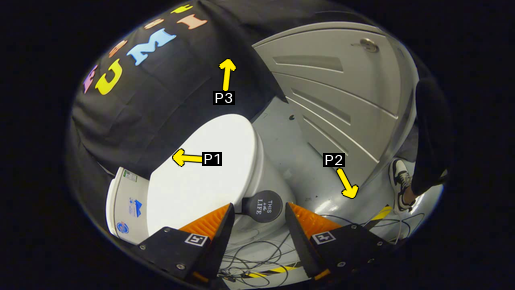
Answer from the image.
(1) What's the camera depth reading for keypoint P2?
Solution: 379 mm
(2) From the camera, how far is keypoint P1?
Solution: 336 mm
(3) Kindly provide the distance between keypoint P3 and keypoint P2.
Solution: 1172 mm
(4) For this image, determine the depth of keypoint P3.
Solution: 745 mm
